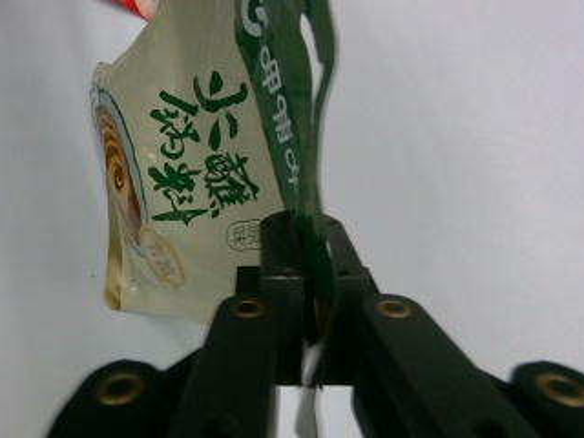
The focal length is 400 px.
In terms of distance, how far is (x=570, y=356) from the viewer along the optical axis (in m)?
0.24

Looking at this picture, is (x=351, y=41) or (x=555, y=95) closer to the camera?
(x=351, y=41)

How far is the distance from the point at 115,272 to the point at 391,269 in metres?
0.15

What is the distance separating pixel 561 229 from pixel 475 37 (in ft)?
0.46

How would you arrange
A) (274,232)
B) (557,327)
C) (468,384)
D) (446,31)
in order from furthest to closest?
1. (446,31)
2. (557,327)
3. (274,232)
4. (468,384)

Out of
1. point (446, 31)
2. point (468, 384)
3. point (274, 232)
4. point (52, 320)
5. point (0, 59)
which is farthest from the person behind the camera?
point (446, 31)

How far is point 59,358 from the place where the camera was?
0.18 meters

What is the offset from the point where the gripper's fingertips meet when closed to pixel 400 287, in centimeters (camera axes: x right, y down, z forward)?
(6.0, 3.0, 11.4)

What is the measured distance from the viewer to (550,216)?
0.26m

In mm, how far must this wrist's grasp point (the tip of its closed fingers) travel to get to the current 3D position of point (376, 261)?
125

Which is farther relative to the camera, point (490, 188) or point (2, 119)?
point (490, 188)

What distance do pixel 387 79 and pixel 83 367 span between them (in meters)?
0.24

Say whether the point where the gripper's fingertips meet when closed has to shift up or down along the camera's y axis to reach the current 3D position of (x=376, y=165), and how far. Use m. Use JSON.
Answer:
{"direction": "up", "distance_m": 0.041}

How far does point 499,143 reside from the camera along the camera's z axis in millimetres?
263

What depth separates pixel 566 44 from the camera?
294 mm

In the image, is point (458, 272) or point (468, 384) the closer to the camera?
point (468, 384)

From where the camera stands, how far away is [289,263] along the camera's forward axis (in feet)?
0.28

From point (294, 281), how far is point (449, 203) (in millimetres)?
191

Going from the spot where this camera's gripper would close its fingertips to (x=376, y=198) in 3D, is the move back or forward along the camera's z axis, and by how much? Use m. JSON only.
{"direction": "forward", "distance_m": 0.124}

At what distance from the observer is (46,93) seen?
0.697 ft

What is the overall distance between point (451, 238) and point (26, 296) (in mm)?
233

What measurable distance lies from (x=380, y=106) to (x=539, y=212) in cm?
11.8

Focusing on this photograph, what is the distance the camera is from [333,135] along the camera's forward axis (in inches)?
9.50

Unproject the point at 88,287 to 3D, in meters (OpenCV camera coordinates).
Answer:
(-0.103, 0.035, 0.192)

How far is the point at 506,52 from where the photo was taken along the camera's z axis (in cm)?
28.2

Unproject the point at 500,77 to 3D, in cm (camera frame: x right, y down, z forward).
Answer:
(14.0, -9.5, 27.6)

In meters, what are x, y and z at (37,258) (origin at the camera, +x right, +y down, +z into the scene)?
(-0.130, 0.020, 0.192)
